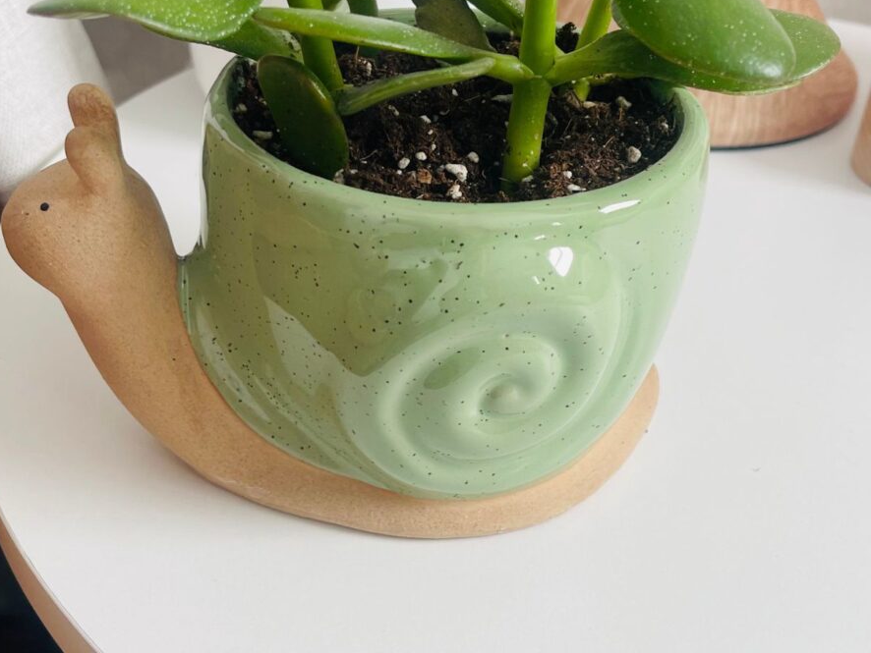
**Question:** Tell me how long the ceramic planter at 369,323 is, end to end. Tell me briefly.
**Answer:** It's about 149 mm long.

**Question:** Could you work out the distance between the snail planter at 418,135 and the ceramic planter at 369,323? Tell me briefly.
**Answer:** Straight line: 52 mm.

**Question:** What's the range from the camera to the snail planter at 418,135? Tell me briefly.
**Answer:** Depth: 393 mm.

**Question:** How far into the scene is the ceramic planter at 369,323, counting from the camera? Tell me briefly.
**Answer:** I'd estimate 365 mm.

